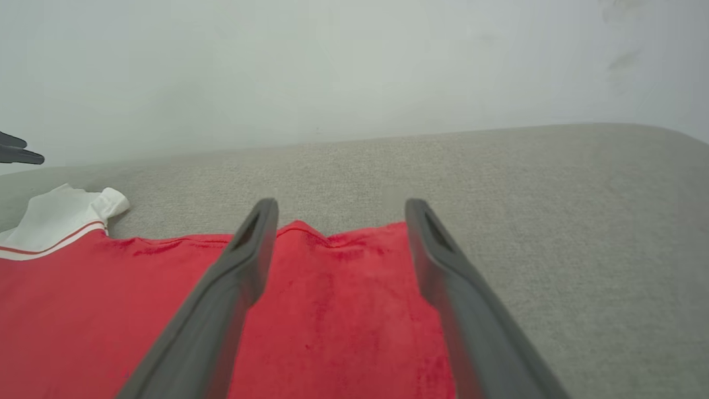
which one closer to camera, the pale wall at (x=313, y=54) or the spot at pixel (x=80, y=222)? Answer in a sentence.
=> In this photo, of the pale wall at (x=313, y=54) and the spot at pixel (x=80, y=222), the one closer to the camera is the spot at pixel (x=80, y=222).
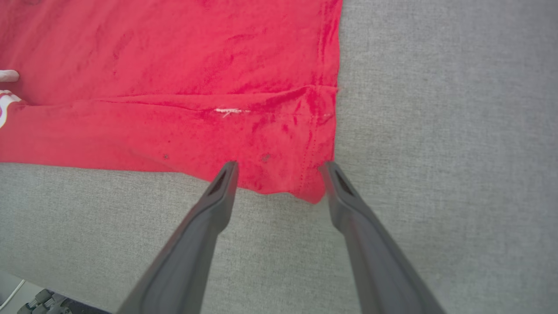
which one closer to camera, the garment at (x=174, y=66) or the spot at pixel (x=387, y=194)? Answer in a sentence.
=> In this photo, of the garment at (x=174, y=66) and the spot at pixel (x=387, y=194), the one closer to the camera is the spot at pixel (x=387, y=194).
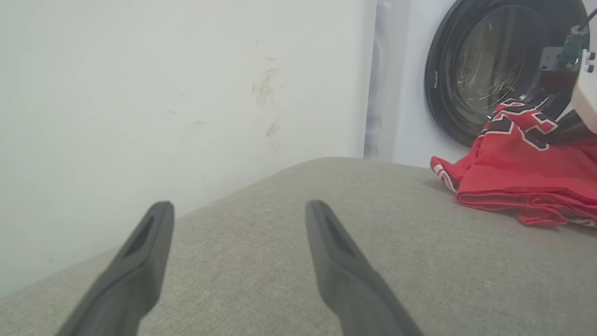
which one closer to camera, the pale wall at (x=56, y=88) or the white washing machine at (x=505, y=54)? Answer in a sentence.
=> In this photo, of the pale wall at (x=56, y=88) and the white washing machine at (x=505, y=54), the one closer to the camera is the pale wall.
